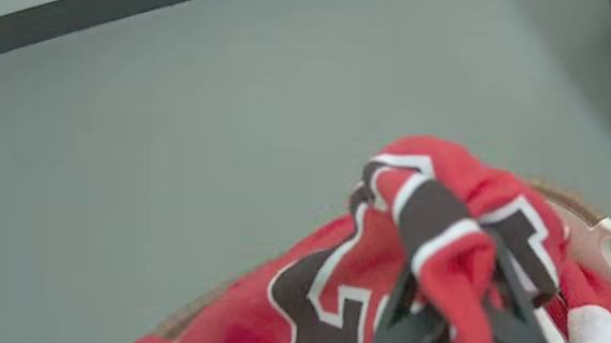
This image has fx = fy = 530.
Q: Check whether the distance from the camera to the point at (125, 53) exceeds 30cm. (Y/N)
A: Y.
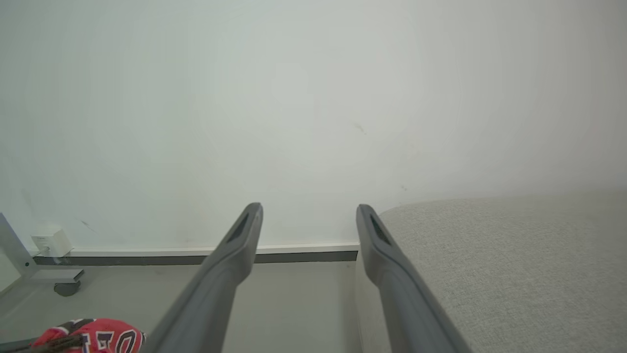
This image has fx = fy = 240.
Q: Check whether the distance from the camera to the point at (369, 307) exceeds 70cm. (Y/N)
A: N.
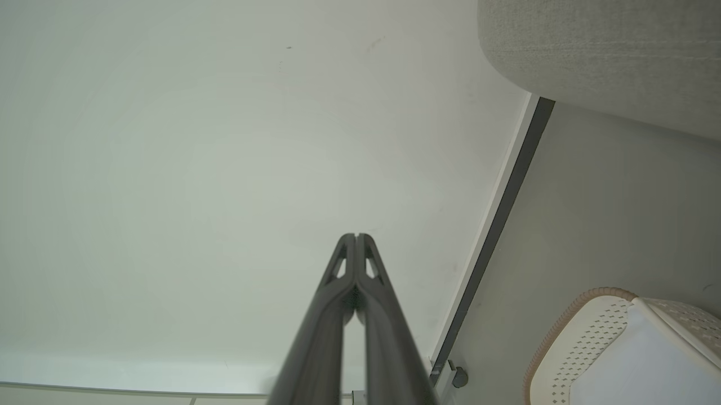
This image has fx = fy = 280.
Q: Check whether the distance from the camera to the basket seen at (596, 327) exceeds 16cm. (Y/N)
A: Y.
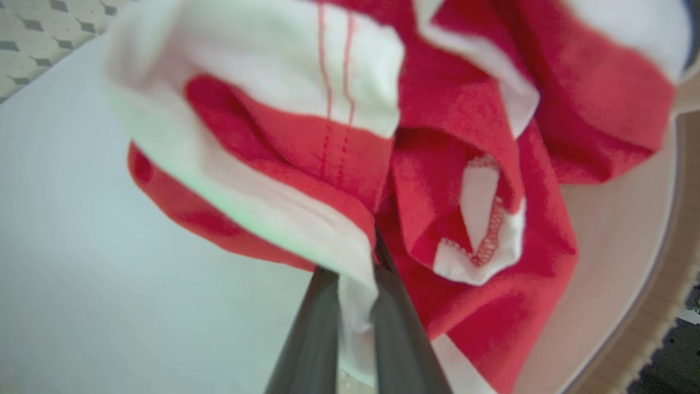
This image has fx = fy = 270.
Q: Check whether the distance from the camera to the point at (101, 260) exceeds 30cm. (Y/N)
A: N.
